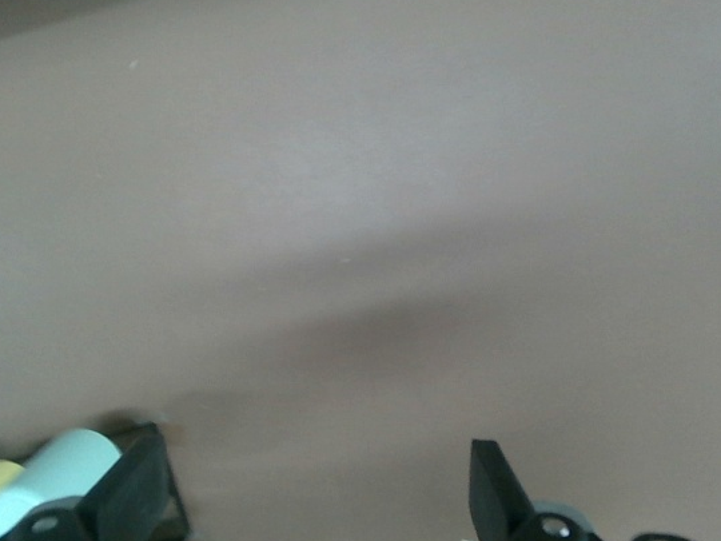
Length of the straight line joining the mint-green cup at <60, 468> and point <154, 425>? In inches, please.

Approximately 4.8 in.

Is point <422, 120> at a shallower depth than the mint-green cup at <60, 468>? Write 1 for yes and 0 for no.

0

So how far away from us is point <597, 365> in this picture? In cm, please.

Approximately 53.0 cm.

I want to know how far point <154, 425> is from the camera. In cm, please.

Approximately 53.7 cm.

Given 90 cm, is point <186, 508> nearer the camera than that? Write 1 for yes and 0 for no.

1

